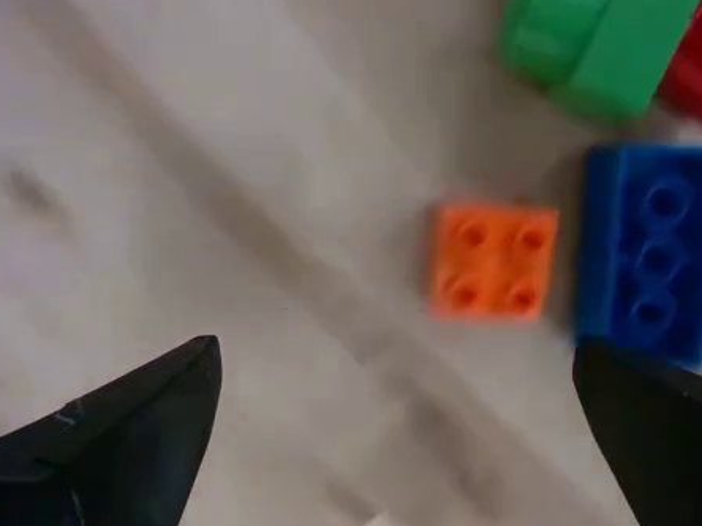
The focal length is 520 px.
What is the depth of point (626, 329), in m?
0.149
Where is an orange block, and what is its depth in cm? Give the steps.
Position in the image: (495, 239)
Endpoints: (435, 259), (550, 264)
Span in the image = √((550 - 435)² + (264 - 259)²) = 115 px
True span ≈ 3.3 cm
Depth = focal length · true span / span in the image = 520 · 3.3 / 115 = 14.9 cm
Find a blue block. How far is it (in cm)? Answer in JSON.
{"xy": [656, 185], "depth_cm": 13.8}
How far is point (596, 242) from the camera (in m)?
0.150
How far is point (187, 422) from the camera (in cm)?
8.8
